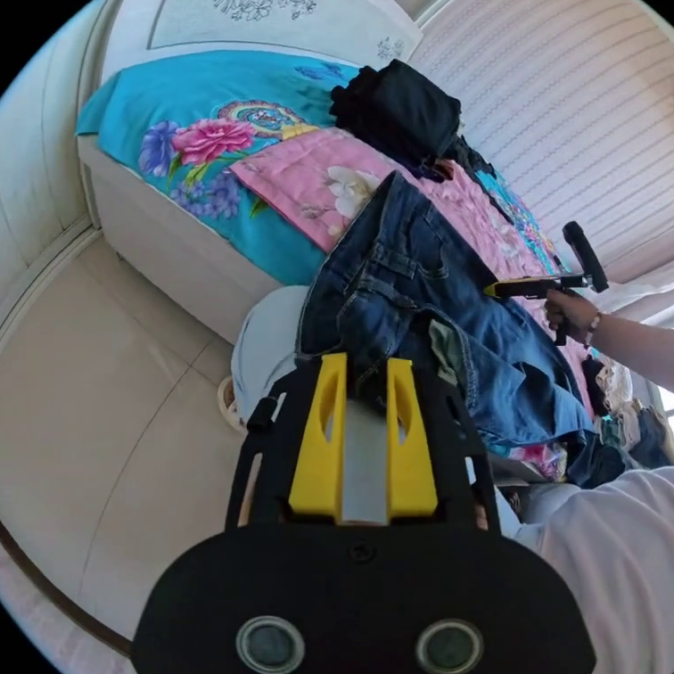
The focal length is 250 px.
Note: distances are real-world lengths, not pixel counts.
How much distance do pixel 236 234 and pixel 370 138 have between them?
0.438 metres

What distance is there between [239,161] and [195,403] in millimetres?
729

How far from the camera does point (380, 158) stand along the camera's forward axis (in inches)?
20.09

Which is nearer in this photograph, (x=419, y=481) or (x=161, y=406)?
(x=419, y=481)

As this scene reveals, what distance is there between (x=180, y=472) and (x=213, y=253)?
2.194 feet

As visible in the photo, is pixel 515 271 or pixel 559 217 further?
pixel 559 217

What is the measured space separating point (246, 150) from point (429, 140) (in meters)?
0.425

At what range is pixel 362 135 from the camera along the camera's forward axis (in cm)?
52.3

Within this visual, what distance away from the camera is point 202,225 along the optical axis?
0.380 m

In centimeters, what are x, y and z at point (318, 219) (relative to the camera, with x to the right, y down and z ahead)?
(-3.1, -18.0, 36.9)

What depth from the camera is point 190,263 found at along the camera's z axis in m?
0.498

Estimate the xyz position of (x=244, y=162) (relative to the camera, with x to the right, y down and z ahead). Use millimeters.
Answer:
(-155, -279, 341)

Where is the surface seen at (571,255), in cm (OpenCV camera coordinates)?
(252.7, -97.7, 192.3)

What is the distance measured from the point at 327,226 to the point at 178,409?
746 mm

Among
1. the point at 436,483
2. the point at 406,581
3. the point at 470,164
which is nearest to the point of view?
the point at 406,581

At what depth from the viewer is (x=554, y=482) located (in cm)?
51.4

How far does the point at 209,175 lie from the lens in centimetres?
35.1

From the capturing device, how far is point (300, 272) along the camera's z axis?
380 millimetres

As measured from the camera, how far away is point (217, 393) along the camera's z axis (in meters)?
0.817

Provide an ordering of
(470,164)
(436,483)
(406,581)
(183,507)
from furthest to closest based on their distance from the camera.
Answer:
(470,164) → (183,507) → (436,483) → (406,581)

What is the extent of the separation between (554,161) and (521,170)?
1.180 feet

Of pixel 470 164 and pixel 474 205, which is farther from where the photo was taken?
pixel 470 164

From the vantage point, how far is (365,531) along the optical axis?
4.7 cm
